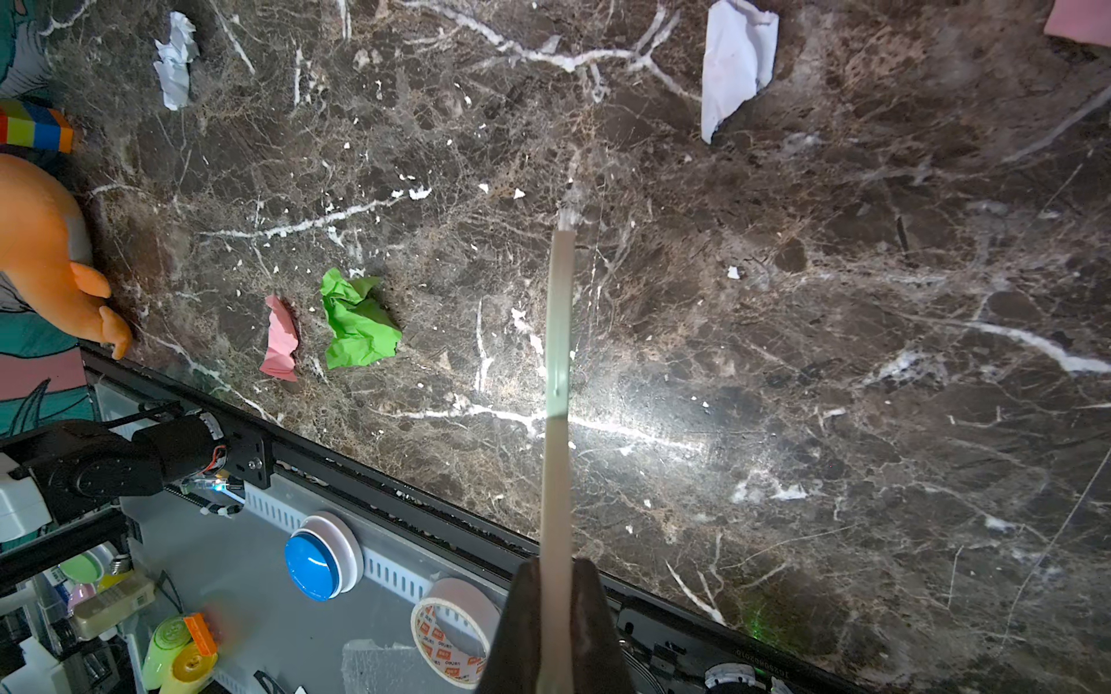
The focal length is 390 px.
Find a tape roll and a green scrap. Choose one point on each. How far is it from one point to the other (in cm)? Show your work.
Tape roll: at (453, 594), depth ≈ 35.4 cm
Green scrap: at (368, 336), depth ≈ 33.5 cm
Offset across the image ≈ 22.8 cm
Depth offset = 35.4 - 33.5 = 1.9 cm
Total distance = √(offset across the image² + depth offset²) = √(22.8² + 1.9²) = 22.9 cm
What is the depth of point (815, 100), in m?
0.201
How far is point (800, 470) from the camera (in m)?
0.240
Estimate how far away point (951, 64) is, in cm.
18.0
